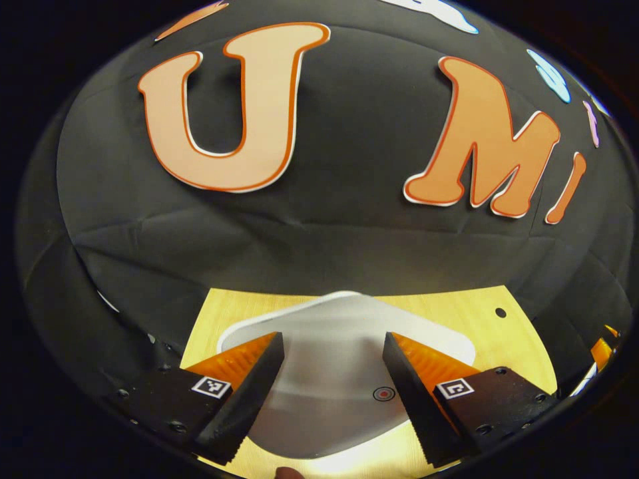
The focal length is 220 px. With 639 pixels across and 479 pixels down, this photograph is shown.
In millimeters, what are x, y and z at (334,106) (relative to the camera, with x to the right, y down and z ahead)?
(16, -197, 226)

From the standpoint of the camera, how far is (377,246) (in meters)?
0.425

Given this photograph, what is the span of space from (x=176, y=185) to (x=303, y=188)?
23.5 cm

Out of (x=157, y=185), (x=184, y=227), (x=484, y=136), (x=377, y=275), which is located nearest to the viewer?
(x=484, y=136)

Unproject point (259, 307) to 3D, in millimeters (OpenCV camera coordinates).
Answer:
(-186, 231, 602)

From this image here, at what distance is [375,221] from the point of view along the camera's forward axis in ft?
1.226

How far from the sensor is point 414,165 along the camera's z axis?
285 mm

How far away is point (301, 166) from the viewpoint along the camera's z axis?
0.295 metres

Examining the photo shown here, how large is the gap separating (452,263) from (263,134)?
541 mm

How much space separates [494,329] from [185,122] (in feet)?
3.321

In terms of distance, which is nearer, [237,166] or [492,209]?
[237,166]

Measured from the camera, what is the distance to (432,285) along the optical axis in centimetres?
57.6

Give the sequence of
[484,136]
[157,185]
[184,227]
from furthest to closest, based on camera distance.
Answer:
[184,227]
[157,185]
[484,136]

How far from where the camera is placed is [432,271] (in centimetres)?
51.1

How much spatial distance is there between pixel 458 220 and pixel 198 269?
63.6 cm

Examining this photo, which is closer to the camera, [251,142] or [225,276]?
[251,142]

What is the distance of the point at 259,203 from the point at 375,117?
23.9cm

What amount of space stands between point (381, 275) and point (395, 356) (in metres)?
0.413

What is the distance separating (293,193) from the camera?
332 mm

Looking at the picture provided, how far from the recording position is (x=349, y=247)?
42.7 cm

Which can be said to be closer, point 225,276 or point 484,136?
point 484,136

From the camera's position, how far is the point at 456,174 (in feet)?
0.935

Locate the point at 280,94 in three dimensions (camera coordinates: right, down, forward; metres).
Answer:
(-0.053, -0.209, 0.208)
